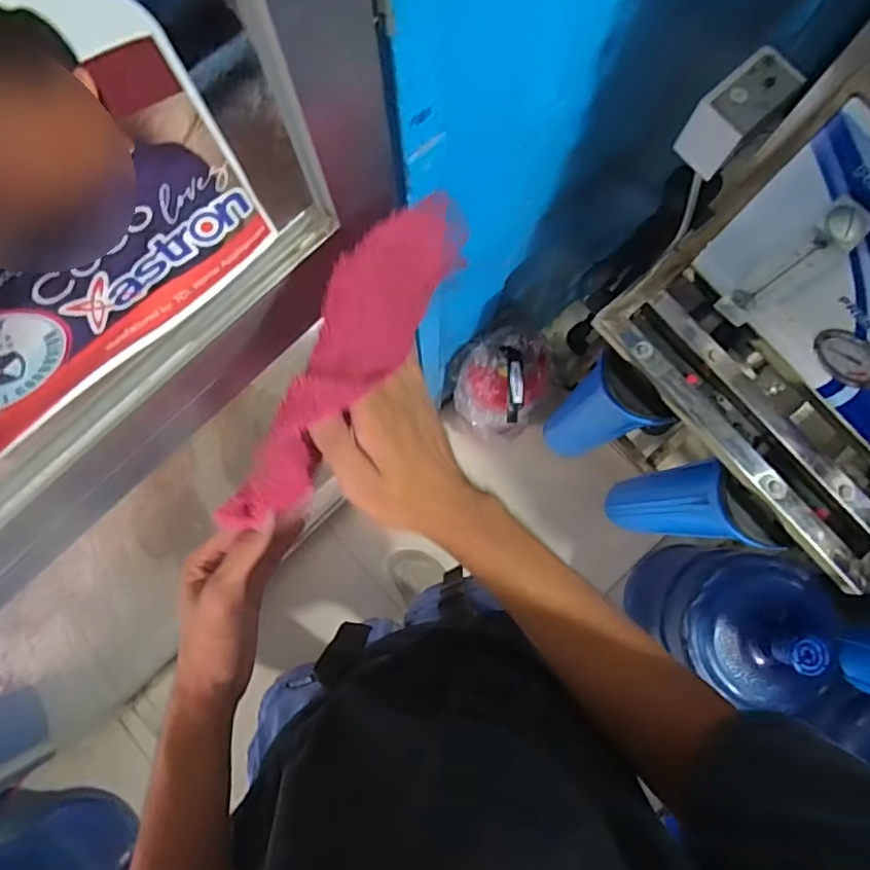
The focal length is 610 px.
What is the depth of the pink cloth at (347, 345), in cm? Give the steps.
Edge pixels: (433, 195), (258, 527)
Actual span ≈ 21.8 cm
Span in pixels = √((433 − 258)² + (527 − 195)²) = 375 px
Distance from the camera = focal length × actual span ÷ span in pixels = 610 × 21.8 ÷ 375 = 35.5 cm
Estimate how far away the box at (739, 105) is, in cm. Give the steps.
Edge pixels: (785, 59), (683, 162)
Actual span ≈ 12.6 cm
Span in pixels = √((785 − 683)² + (162 − 59)²) = 145 px
Distance from the camera = focal length × actual span ÷ span in pixels = 610 × 12.6 ÷ 145 = 53.0 cm
